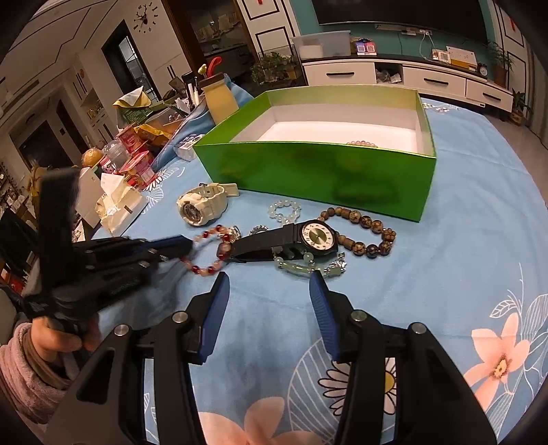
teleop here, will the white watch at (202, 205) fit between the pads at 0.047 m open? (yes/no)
No
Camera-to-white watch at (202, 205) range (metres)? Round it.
~0.23 m
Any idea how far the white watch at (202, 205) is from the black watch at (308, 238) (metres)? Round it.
~0.13 m
